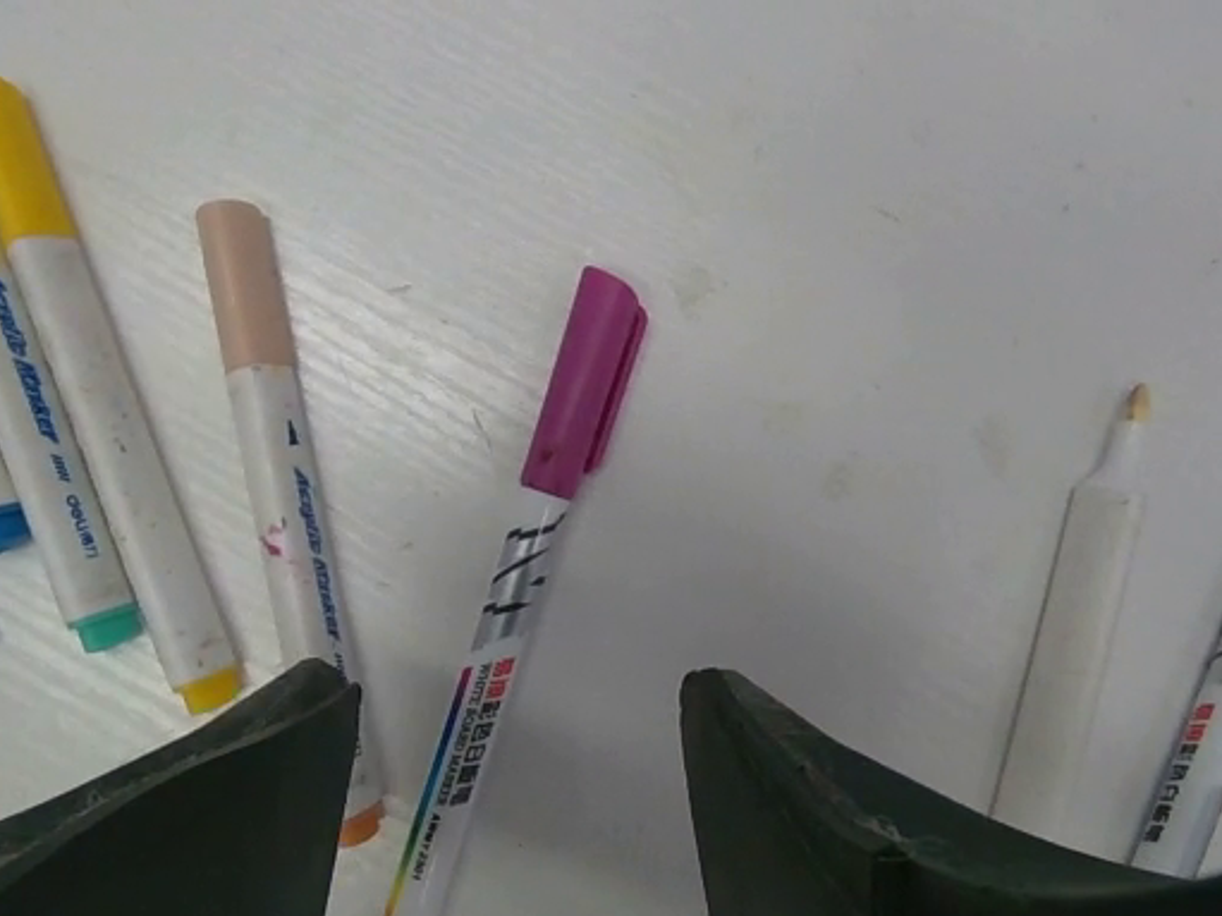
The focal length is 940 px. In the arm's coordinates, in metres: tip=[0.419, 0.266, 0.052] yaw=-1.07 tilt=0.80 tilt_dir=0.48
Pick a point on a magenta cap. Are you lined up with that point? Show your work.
Magenta cap: pixel (582, 383)
Where the gripper would land, going straight down: (516, 655)
Error right in the image ≈ 0.012 m
Error up in the image ≈ 0.051 m
Image right, in the arm's axes = (cos(yaw), sin(yaw)) = (cos(-1.07), sin(-1.07)) = (0.480, -0.877)
Image up, in the arm's axes = (-sin(yaw), cos(yaw)) = (0.877, 0.480)
Move = error right · image right + error up · image up = 0.012 · (0.480, -0.877) + 0.051 · (0.877, 0.480) = (0.050, 0.014) m
Target = tip + move = (0.419, 0.266) + (0.050, 0.014) = (0.469, 0.280) m
Distance to move = √(0.050² + 0.014²) = 0.052 m
Lined up (within 0.02 m)? 0.052 ≥ 0.02, so no
